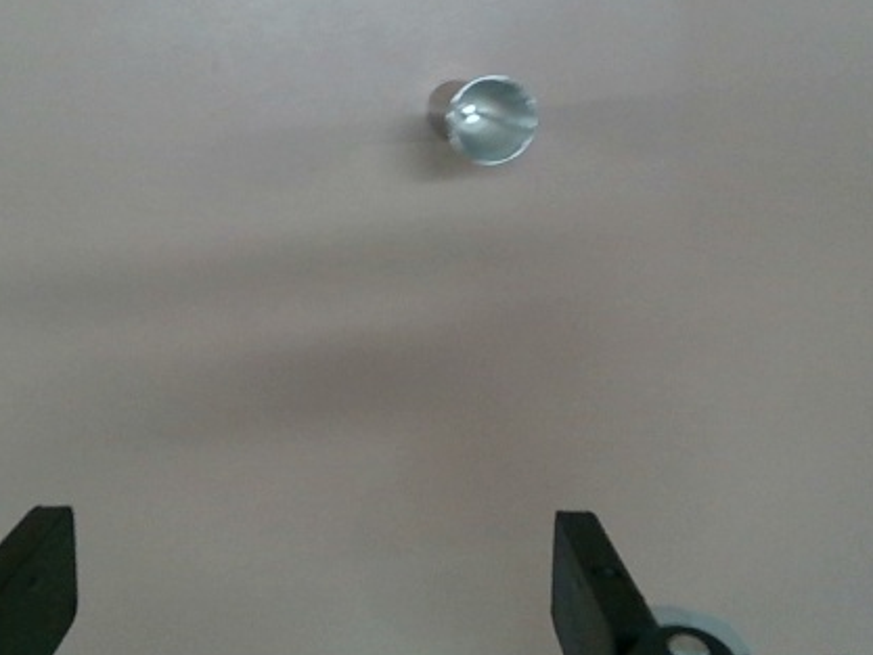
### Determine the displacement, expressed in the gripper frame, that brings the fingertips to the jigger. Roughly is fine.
7 cm to the right / 9 cm up / 29 cm forward

